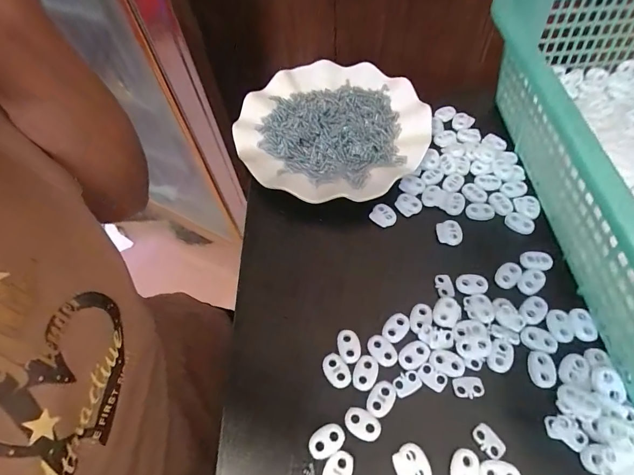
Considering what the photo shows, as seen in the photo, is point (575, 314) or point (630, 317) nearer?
point (630, 317)

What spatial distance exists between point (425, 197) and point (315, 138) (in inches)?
4.62

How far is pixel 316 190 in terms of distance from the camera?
0.984 feet

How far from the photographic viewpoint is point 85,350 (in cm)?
20.3

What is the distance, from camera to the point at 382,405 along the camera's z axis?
222mm

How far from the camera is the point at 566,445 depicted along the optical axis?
20.8 centimetres

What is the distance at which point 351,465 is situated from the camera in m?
0.207

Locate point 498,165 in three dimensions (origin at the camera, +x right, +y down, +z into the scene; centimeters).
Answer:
(16.2, -6.4, 31.2)

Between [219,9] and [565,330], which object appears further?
[219,9]

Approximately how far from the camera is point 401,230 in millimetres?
311

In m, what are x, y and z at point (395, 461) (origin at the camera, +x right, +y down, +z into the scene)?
(0.047, 0.132, 0.207)

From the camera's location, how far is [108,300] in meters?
0.223

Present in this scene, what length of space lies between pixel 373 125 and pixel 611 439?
28.2 centimetres

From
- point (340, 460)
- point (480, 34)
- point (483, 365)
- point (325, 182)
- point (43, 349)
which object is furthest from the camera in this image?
point (480, 34)

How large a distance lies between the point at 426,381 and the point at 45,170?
26.9 cm

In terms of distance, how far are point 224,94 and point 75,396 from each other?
45.2 cm

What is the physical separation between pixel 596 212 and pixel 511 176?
10.1 centimetres

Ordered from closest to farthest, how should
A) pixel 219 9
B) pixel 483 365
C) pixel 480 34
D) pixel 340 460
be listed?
pixel 340 460 → pixel 483 365 → pixel 480 34 → pixel 219 9

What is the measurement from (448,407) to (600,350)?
110 millimetres

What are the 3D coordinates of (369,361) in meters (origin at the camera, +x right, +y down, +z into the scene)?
(0.036, 0.084, 0.237)

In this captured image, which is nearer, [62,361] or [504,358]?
[62,361]

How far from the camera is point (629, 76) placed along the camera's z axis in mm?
352

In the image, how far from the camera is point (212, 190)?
2.612ft
